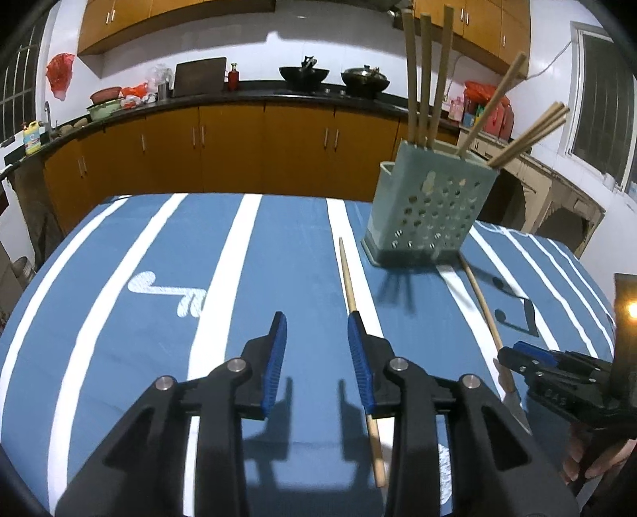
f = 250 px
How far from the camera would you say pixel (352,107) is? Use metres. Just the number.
1.160
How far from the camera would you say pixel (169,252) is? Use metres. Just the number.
0.257
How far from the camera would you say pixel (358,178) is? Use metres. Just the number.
1.449
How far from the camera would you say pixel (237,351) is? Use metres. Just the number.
0.179
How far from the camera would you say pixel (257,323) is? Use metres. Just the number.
0.203
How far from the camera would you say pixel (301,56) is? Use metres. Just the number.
1.340
